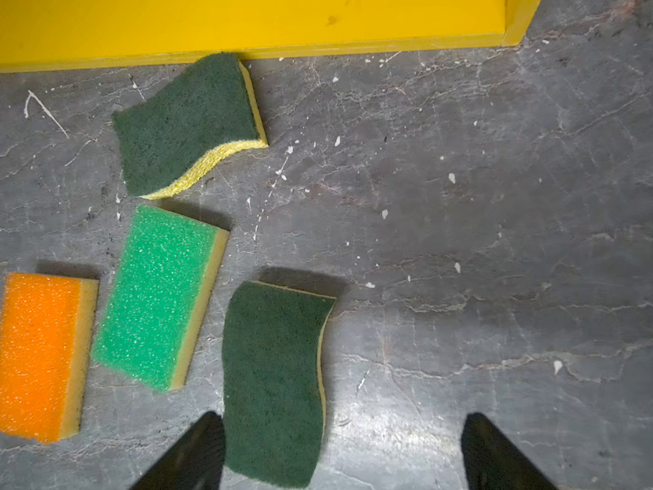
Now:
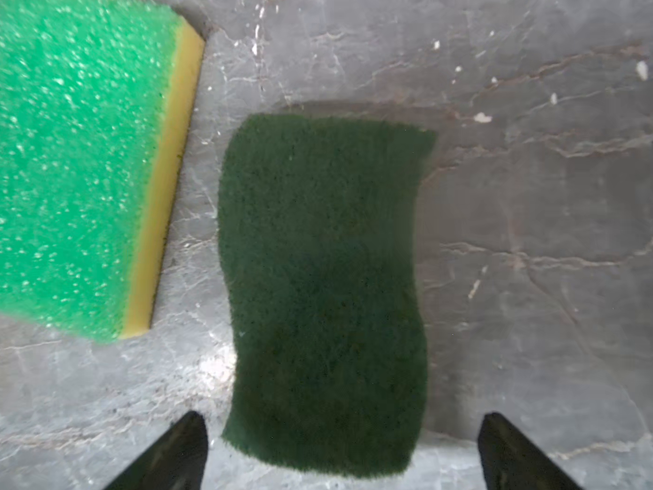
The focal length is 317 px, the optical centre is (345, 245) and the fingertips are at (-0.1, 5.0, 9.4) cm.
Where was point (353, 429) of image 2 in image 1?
[278, 458]
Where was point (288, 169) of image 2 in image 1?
[257, 314]
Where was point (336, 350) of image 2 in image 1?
[272, 412]
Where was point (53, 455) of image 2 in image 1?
[123, 454]
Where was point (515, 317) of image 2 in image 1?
[384, 403]
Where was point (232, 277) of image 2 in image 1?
[226, 366]
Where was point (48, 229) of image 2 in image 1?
[142, 329]
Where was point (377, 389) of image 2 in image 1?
[291, 436]
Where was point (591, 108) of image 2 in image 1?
[429, 286]
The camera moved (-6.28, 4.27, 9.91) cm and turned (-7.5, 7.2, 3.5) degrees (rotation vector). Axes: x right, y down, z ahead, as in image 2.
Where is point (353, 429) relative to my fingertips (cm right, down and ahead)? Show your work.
Match in image 1: (278, 458)
Lens distortion: small
With the camera's turn undone = (278, 458) rotated by (7.5, -7.2, -3.5) degrees = (253, 412)
Disparity in x = 253 - 353 = -100 px
Pixels from centre = 253 - 345 = -92 px
Depth = (focal length × move right - pixels from centre × move ahead) / disparity = (317 × (-6.28) - (-92) × 9.91) / (-100) = (-1990.76 - (-911.72)) / (-100) = -1079.04 / (-100) = 10.8 cm
Right of the camera ≈ 0.3 cm
Down from the camera ≈ 5.9 cm
Offset = (right, down, depth) - fingertips = (0.3, 5.9, 10.8) - (-0.1, 5.0, 9.4) = (0.4, 0.9, 1.4) cm
Between the fingers? maybe
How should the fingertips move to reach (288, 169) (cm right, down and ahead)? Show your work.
Match in image 1: (257, 314)
Lens distortion: small, but non-square pixels can throw off triangulation
Depth ≈ 10.4 cm
Right of the camera ≈ -1.9 cm
Down from the camera ≈ -2.3 cm
Offset = (right, down, depth) - fingertips = (-1.9, -2.3, 10.4) - (-0.1, 5.0, 9.4) = (-1.8, -7.3, 1.0) cm
Between the fingers? no
